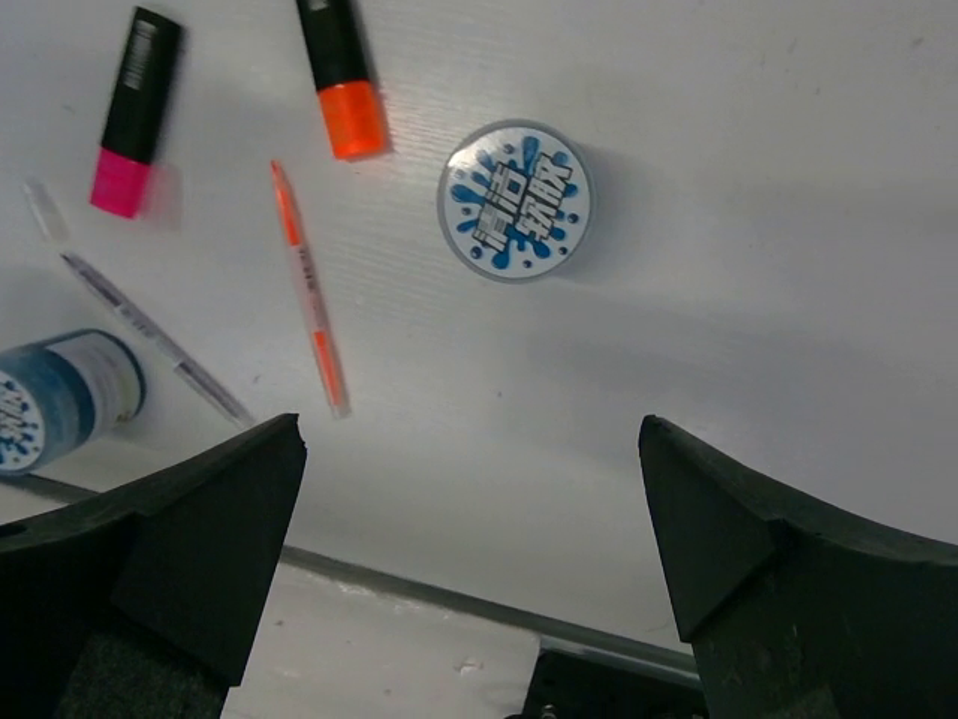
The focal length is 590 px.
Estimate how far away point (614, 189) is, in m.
0.289
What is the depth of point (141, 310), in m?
0.346
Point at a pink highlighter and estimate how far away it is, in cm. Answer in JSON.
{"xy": [147, 66], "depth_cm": 29.4}
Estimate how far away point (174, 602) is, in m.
0.091
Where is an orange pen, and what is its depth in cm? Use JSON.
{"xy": [301, 261], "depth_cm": 32.3}
